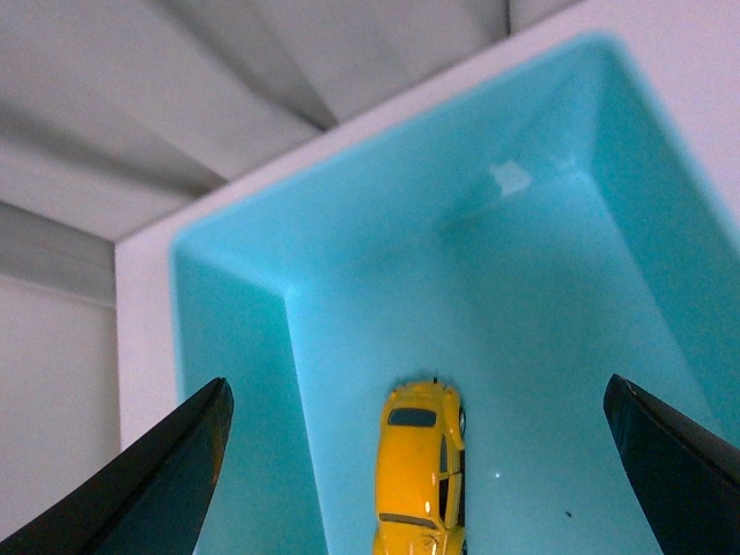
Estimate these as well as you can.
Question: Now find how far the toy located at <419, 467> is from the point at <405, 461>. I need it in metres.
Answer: Straight line: 0.008 m.

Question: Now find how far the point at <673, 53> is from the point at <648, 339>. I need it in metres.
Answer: Straight line: 0.182 m.

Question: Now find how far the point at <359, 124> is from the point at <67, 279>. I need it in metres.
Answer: Straight line: 0.271 m.

